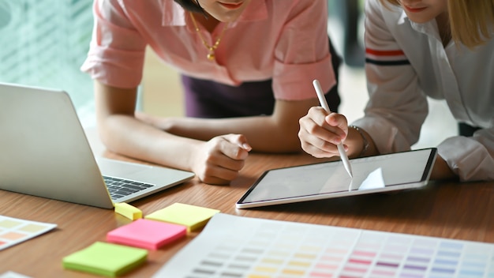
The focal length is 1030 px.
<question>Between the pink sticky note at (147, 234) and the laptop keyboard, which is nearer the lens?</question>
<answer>The pink sticky note.</answer>
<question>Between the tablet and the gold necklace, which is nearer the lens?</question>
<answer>The tablet.</answer>
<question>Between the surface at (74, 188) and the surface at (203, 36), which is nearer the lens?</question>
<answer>The surface at (74, 188).</answer>
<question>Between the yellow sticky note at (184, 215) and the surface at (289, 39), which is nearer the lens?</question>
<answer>The yellow sticky note at (184, 215).</answer>
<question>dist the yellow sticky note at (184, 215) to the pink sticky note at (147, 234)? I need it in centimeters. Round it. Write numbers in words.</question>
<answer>Eight centimetres.</answer>
